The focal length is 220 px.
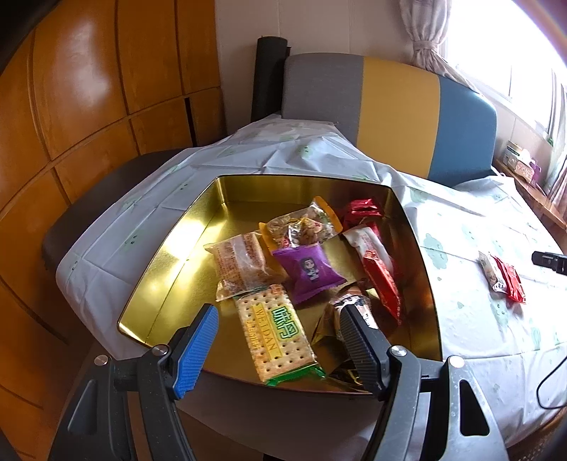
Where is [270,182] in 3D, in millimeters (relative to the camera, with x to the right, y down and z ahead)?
(-12, -100, 325)

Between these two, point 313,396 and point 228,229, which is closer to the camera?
point 313,396

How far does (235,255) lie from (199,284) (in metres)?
0.057

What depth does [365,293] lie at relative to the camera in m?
0.195

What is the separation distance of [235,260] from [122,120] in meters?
0.854

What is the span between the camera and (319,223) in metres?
0.257

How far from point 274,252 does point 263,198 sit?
14.0 centimetres

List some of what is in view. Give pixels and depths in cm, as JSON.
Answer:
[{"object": "gold-lined tin box", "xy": [170, 262], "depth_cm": 23.5}, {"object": "purple pouch", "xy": [308, 269], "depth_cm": 21.0}, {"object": "yellow-green cracker pack", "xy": [273, 329], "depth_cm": 17.9}]

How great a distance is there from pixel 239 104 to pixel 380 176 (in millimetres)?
1229

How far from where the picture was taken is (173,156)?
0.588 m

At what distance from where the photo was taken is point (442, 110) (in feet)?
2.040

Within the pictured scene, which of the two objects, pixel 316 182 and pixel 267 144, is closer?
pixel 316 182

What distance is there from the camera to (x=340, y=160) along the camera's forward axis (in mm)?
463

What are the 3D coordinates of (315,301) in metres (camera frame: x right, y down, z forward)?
(0.038, 0.056, 0.219)

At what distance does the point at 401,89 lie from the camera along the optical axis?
2.162 ft

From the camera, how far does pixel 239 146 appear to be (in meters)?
0.566

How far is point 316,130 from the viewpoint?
2.230 feet

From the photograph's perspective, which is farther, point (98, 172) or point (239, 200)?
point (98, 172)
